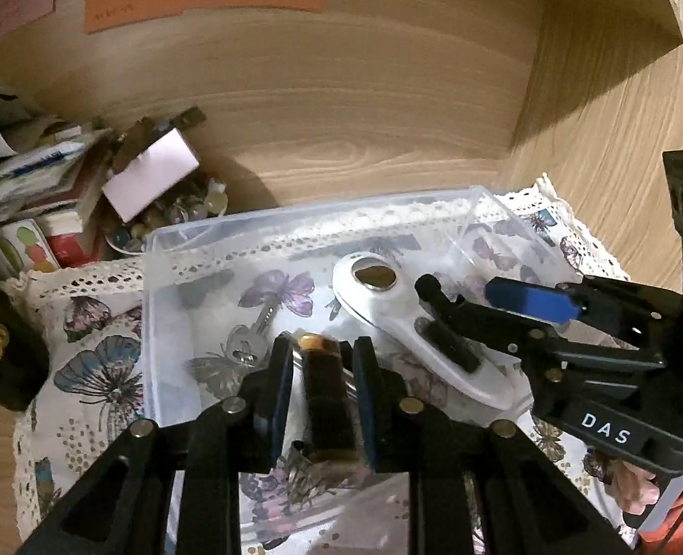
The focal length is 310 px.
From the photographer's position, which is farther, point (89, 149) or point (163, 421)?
point (89, 149)

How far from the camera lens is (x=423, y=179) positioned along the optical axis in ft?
1.25

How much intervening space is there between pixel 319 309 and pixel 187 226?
0.11 m

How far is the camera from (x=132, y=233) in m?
0.19

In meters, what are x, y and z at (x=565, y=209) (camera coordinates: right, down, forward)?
(0.298, -0.087, 0.322)

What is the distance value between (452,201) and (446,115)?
6.37 inches

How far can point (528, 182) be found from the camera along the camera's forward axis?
38.1 centimetres

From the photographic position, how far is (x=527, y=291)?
0.496 ft

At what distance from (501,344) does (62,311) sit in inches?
11.05

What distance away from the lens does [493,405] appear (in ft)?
0.57

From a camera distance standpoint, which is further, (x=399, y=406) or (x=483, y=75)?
(x=483, y=75)

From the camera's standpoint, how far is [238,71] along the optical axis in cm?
21.2

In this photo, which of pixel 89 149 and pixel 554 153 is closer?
pixel 89 149

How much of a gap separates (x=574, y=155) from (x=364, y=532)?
449 millimetres

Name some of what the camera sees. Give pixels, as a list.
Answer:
- clear plastic box (158, 266)
- gold cap (318, 344)

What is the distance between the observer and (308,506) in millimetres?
126

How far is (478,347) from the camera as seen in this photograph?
190mm

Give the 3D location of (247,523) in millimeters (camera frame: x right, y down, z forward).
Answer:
(-45, 126, 114)
